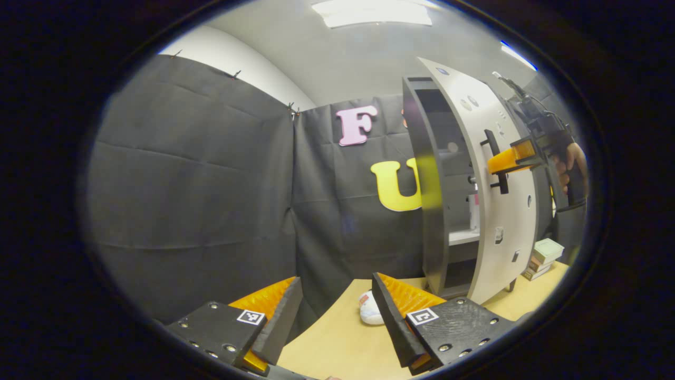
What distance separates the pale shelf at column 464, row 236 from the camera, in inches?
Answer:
about 16 inches
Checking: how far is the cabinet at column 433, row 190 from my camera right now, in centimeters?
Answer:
about 50 centimeters
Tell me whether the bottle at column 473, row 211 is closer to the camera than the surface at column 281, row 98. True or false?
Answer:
true
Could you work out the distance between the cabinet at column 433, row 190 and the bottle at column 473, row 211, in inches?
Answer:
about 7 inches
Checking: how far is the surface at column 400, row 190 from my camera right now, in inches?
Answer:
about 38 inches
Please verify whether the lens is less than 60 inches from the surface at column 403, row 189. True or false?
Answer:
true
